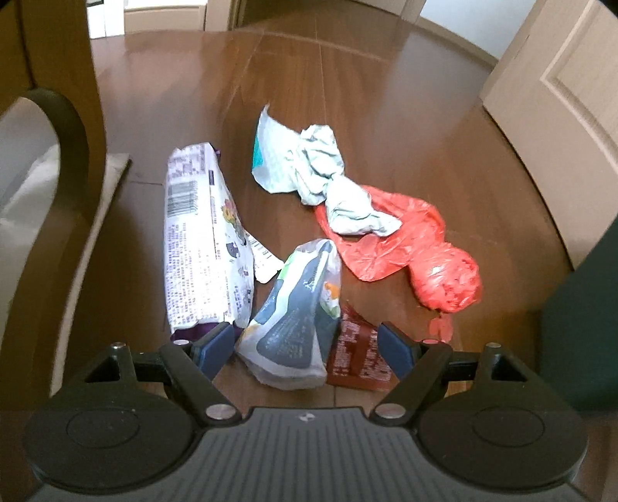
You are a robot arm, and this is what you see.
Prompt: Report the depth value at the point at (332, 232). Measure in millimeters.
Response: 286 mm.

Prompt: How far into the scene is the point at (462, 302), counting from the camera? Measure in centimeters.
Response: It's roughly 24.0 cm from the lens.

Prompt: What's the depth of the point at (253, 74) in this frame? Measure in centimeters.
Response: Estimated at 42.3 cm.

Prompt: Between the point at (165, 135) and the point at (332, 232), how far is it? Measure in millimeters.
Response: Roughly 242 mm in a straight line.

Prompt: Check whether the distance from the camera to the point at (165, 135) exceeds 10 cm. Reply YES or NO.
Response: YES.

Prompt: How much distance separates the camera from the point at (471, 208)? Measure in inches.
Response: 15.5 in or so.

